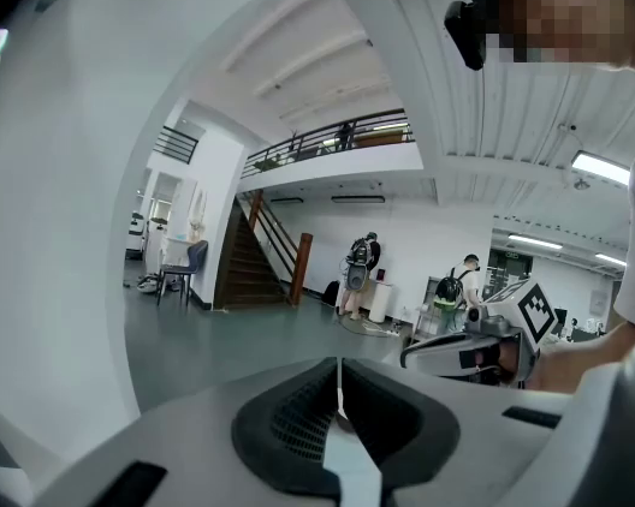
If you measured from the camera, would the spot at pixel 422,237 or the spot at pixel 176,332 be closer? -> The spot at pixel 176,332 is in front.
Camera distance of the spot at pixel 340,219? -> I'd estimate 4.15 m.
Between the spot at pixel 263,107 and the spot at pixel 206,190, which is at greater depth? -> The spot at pixel 263,107.
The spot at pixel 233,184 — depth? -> It's about 2.05 m away.
